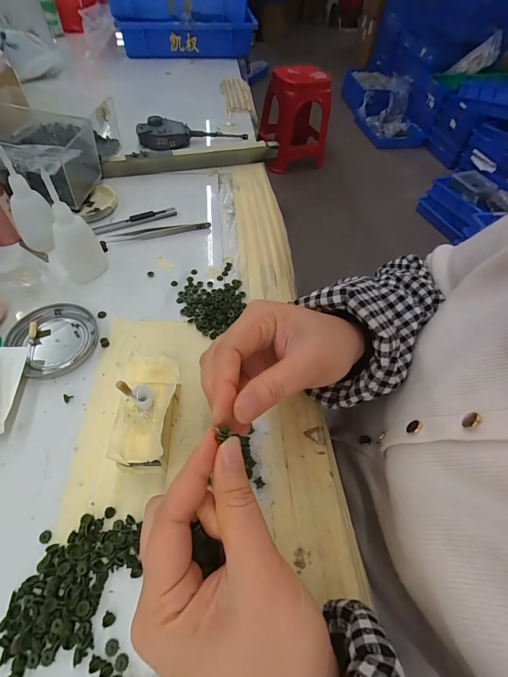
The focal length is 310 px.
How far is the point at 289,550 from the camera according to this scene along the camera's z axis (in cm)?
21.0

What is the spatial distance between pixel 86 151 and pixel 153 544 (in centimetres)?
50.1

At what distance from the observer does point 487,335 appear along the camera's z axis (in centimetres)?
20.5

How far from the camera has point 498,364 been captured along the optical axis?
0.642 feet

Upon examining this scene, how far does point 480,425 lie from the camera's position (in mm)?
186

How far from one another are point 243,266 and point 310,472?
223 mm

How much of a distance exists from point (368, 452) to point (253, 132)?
57.3 centimetres

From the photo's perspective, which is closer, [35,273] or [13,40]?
[35,273]

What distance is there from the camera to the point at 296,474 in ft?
0.78

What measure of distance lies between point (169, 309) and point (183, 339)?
1.63 inches

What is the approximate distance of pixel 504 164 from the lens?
1.79m

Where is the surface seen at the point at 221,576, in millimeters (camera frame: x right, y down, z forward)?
(-15, 102, 134)

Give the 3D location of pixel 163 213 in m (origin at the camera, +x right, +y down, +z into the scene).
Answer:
(-0.122, -0.166, 0.390)

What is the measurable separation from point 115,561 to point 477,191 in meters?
2.09

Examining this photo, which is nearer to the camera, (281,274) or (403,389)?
(403,389)

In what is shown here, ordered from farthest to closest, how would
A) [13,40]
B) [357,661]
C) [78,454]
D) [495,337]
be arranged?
[13,40]
[78,454]
[495,337]
[357,661]

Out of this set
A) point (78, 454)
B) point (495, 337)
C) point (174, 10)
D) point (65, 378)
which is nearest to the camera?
point (495, 337)

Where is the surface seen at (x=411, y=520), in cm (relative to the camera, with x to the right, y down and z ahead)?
(9.0, 10.6, 19.2)

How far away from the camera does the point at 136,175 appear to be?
1.454 ft

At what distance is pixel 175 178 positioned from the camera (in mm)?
459

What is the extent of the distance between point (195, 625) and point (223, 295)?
0.25m

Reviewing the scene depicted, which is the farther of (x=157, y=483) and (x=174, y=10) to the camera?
(x=174, y=10)

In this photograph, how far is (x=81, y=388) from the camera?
253 millimetres
